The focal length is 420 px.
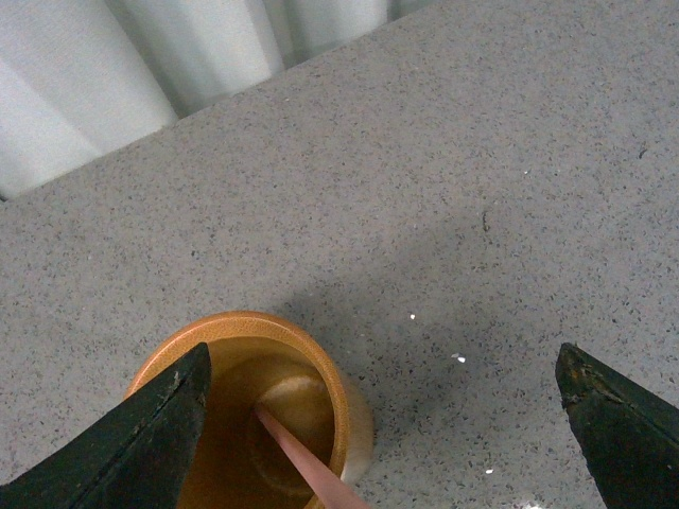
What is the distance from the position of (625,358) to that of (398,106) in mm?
245

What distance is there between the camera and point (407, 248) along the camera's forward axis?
29.7 cm

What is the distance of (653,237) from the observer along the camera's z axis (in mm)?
278

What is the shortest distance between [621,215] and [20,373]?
0.435 meters

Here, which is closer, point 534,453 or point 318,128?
point 534,453

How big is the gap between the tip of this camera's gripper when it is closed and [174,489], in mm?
50

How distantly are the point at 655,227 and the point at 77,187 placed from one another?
445mm

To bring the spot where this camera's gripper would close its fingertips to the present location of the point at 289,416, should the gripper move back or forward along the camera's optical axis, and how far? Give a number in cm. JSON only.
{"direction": "forward", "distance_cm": 15.3}

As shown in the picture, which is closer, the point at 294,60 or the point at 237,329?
the point at 237,329

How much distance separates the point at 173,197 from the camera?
1.118 ft

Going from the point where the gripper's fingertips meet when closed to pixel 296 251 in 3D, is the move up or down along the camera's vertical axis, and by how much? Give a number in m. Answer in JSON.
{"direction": "up", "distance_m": 0.028}

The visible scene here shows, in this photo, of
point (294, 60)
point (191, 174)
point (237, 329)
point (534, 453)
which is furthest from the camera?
point (294, 60)

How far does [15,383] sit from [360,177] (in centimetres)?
28.9

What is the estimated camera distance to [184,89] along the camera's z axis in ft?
1.301

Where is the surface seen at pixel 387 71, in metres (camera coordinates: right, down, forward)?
(0.042, -0.164, 0.367)

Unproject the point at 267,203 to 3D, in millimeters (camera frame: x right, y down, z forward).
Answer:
(-56, -44, 327)

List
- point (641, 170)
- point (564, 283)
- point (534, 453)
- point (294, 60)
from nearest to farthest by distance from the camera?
1. point (534, 453)
2. point (564, 283)
3. point (641, 170)
4. point (294, 60)

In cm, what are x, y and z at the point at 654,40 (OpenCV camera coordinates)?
(25.8, -18.0, 34.4)

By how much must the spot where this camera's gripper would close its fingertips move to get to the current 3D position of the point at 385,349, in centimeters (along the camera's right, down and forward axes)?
(2.1, 3.5, 17.1)

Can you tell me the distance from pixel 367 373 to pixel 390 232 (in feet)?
0.330

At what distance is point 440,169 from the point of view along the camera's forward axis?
32.0 cm

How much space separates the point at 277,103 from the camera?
0.369 metres

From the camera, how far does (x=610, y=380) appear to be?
0.274ft

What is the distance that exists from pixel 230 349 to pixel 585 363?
13.1 centimetres

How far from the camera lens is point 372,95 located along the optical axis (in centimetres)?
35.9

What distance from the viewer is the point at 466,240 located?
0.294 m

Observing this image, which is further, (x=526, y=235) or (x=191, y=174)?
(x=191, y=174)
